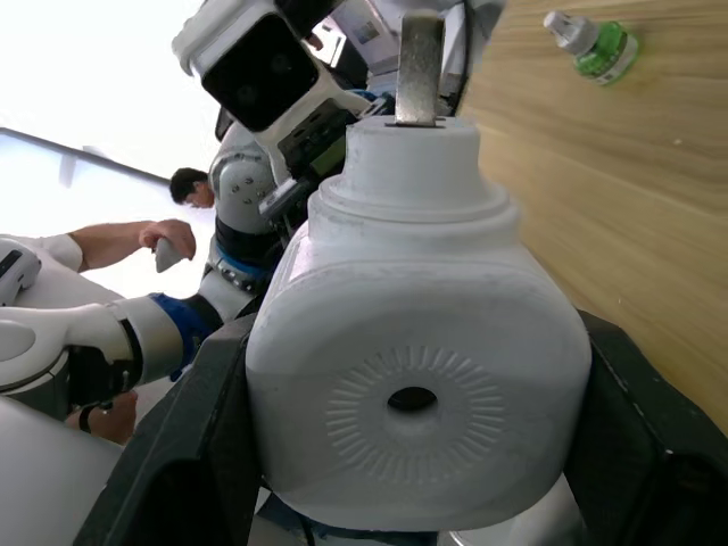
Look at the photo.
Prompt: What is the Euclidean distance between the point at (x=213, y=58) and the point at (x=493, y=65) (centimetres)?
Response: 50.4 centimetres

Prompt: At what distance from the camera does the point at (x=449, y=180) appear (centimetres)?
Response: 6.9 centimetres

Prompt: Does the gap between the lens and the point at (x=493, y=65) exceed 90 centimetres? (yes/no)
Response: no

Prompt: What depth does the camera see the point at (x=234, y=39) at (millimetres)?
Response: 150 millimetres

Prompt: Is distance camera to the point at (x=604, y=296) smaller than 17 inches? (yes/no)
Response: yes

